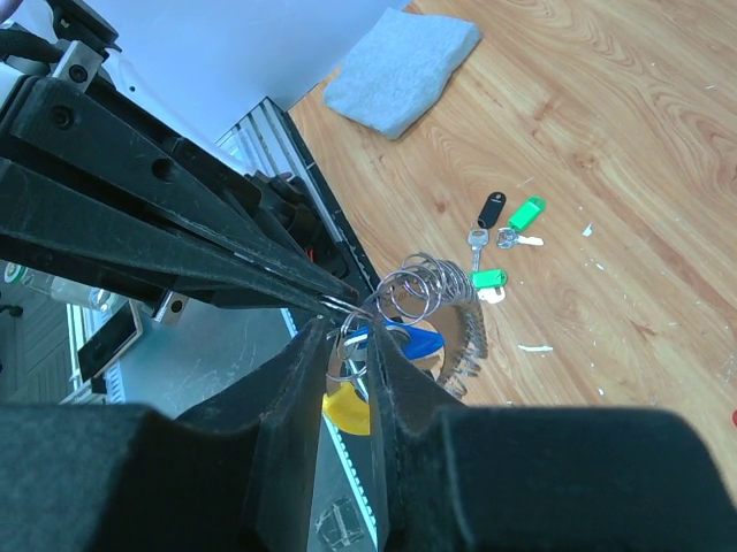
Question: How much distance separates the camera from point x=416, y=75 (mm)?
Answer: 623

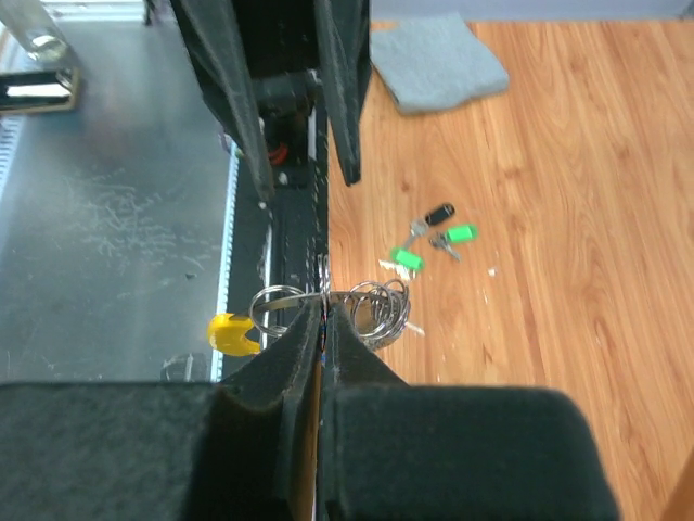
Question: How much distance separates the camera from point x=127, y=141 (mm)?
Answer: 655

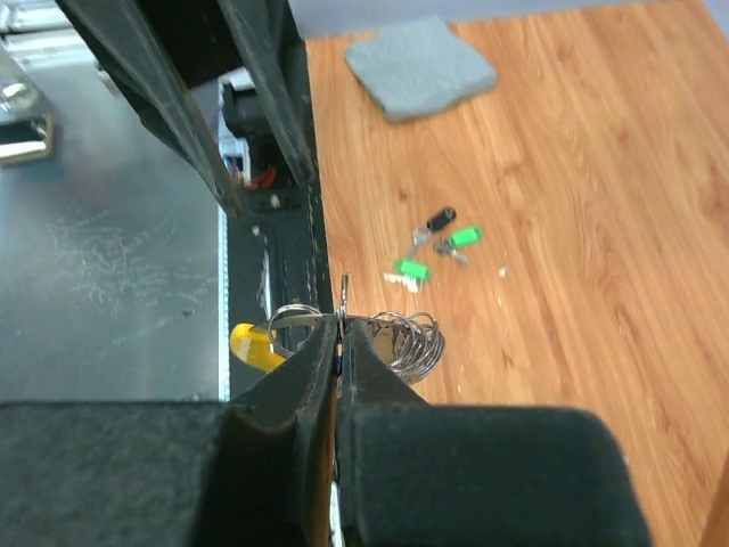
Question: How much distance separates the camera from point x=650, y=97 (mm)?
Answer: 695

